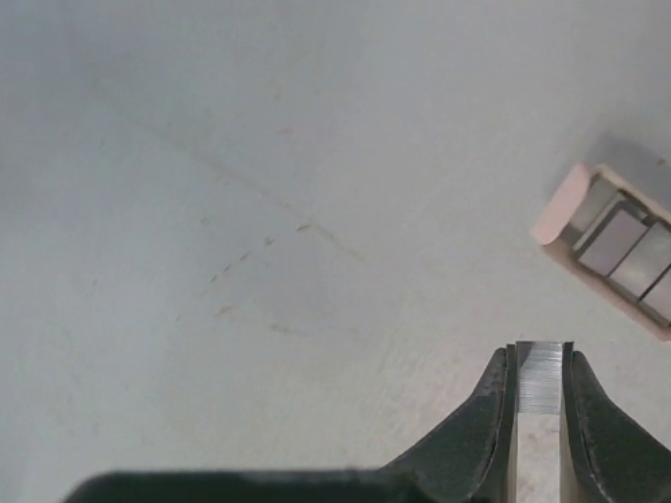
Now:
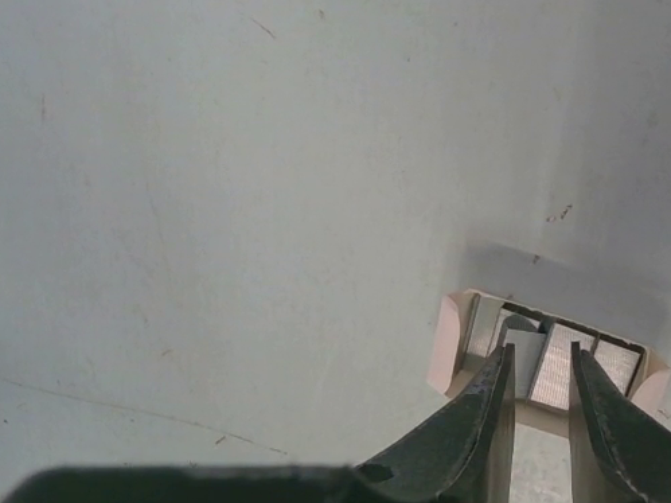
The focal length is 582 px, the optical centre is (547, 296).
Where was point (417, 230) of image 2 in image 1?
[567, 101]
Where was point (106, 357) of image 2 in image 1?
[226, 116]
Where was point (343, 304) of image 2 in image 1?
[472, 143]
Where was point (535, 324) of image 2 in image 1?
[642, 215]
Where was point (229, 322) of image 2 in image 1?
[358, 123]
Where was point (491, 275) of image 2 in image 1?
[617, 163]
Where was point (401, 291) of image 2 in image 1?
[530, 149]
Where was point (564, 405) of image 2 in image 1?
[636, 291]
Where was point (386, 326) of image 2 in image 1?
[503, 175]
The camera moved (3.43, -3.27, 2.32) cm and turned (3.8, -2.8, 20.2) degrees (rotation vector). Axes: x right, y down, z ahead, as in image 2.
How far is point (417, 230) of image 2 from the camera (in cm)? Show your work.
Same point in image 1: (567, 101)
Lens distortion: small
Corrected for the turn = (567, 101) rotated by (-3.8, 2.8, -20.2) degrees = (534, 142)
Disparity in x = 534 - 417 = 117 px
Pixels from centre = 534 - 547 = -13 px
Depth = (focal length × move right - pixels from centre × move ahead) / disparity = (582 × 3.43 - (-13) × 2.32) / 117 = (1996.26 - (-30.16)) / 117 = 2026.42 / 117 = 17.3 cm
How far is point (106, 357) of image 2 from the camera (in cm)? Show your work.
Same point in image 1: (226, 116)
Lens distortion: small
Corrected for the turn = (226, 116) rotated by (-3.8, 2.8, -20.2) degrees = (231, 272)
Disparity in x = 231 - 106 = 125 px
Pixels from centre = 231 - 547 = -316 px
Depth = (focal length × move right - pixels from centre × move ahead) / disparity = (582 × 3.43 - (-316) × 2.32) / 125 = (1996.26 - (-733.12)) / 125 = 2729.38 / 125 = 21.8 cm
